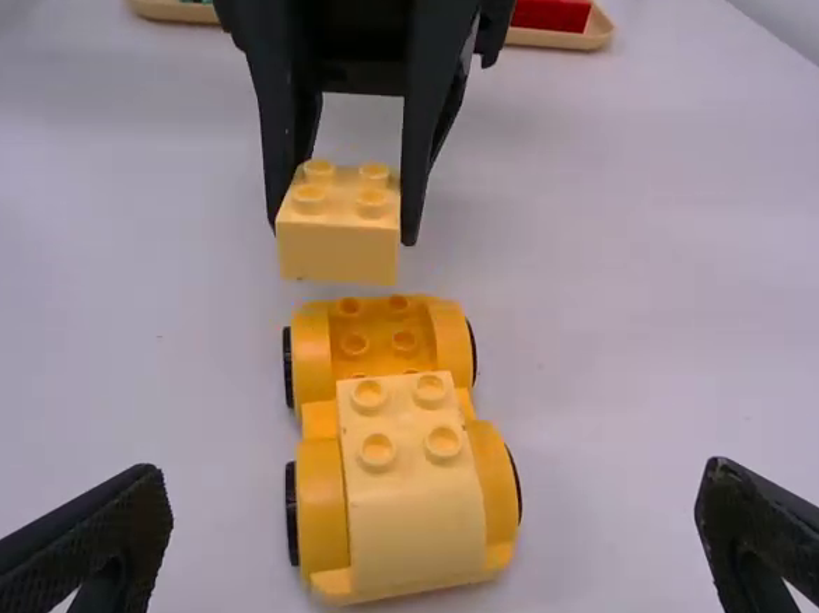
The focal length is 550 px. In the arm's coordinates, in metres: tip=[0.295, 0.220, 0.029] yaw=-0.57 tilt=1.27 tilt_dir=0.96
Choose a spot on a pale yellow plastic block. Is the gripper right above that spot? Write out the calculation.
Pale yellow plastic block: at (413, 508)
Spot straight below the gripper: (409, 576)
Gap right in the picture: about 0.000 m
Gap up in the picture: about 0.012 m
Picture right, in the arm's axes = (cos(yaw), sin(yaw)) = (cos(-0.57), sin(-0.57)) = (0.842, -0.540)
Picture up, in the arm's axes = (-sin(yaw), cos(yaw)) = (0.540, 0.842)
Move = gap right * picture right + gap up * picture up = 0.000 * (0.842, -0.540) + 0.012 * (0.540, 0.842) = (0.006, 0.010) m
Target = tip + move = (0.295, 0.220) + (0.006, 0.010) = (0.301, 0.230) m
Length of the move = sqrt(0.006^2 + 0.010^2) = 0.012 m
Lined up (within 0.02 m)? 0.012 < 0.02, so yes
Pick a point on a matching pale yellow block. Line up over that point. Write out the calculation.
Matching pale yellow block: at (338, 241)
Spot straight below the gripper: (409, 576)
Gap right in the picture: about -0.024 m
Gap up in the picture: about 0.067 m
Picture right, in the arm's axes = (cos(yaw), sin(yaw)) = (cos(-0.57), sin(-0.57)) = (0.842, -0.540)
Picture up, in the arm's axes = (-sin(yaw), cos(yaw)) = (0.540, 0.842)
Move = gap right * picture right + gap up * picture up = -0.024 * (0.842, -0.540) + 0.067 * (0.540, 0.842) = (0.016, 0.069) m
Target = tip + move = (0.295, 0.220) + (0.016, 0.069) = (0.311, 0.289) m
Length of the move = sqrt(0.016^2 + 0.069^2) = 0.071 m
Lined up before the move (within 0.02 m)? 0.071 >= 0.02, so no
